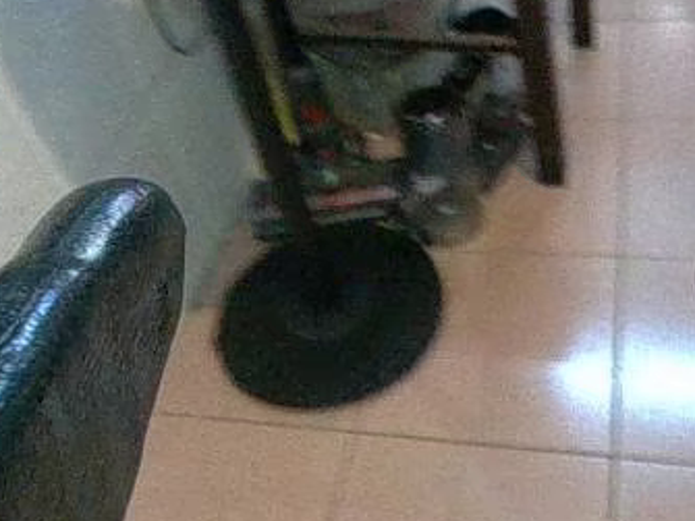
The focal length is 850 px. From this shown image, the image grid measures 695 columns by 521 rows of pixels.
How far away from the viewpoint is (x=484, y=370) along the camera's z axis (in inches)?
38.58

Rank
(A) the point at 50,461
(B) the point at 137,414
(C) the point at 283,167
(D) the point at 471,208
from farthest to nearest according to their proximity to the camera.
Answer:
(D) the point at 471,208 > (C) the point at 283,167 > (B) the point at 137,414 > (A) the point at 50,461

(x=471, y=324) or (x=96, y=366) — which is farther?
(x=471, y=324)

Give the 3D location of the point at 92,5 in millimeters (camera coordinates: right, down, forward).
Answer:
(-270, -270, 905)

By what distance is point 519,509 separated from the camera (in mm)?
867

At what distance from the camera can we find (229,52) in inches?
31.67

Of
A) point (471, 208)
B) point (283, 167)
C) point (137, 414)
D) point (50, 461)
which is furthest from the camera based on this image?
point (471, 208)

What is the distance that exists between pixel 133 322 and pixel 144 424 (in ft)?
0.042

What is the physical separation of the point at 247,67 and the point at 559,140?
0.491 meters

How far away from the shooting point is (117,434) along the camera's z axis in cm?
8.3

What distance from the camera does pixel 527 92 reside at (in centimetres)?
107.3

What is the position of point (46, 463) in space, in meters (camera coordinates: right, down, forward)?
(-0.023, 0.015, 0.068)

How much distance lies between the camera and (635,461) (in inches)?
34.30

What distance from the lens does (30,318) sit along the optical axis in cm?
7.1

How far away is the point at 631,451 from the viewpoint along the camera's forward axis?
87.8cm

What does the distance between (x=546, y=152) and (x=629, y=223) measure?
0.146 meters

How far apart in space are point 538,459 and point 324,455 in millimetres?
229

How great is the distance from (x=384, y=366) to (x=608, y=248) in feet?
1.059

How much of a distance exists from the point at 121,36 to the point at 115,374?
93.8 cm

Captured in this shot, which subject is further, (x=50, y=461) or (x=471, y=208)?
(x=471, y=208)

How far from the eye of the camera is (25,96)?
0.832 metres

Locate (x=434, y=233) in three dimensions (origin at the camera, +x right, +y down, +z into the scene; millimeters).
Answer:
(117, -36, 1138)
